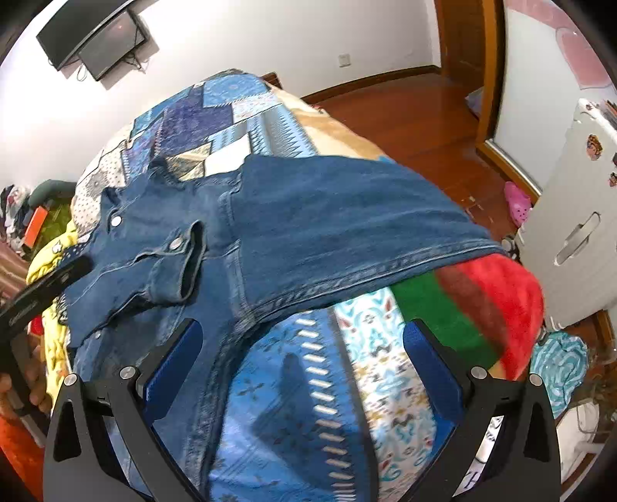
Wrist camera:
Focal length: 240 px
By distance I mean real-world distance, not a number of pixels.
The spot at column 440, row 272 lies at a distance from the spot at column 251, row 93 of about 26.4 inches.
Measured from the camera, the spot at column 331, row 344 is 6.2 inches away.
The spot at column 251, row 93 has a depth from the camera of 22.0 inches.
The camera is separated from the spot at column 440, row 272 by 6.3 inches.
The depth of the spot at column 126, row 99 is 36.2 inches.
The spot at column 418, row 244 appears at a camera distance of 6.9 inches.
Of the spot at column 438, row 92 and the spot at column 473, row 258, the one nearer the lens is the spot at column 473, row 258.
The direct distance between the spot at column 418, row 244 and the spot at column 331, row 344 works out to 4.1 inches.
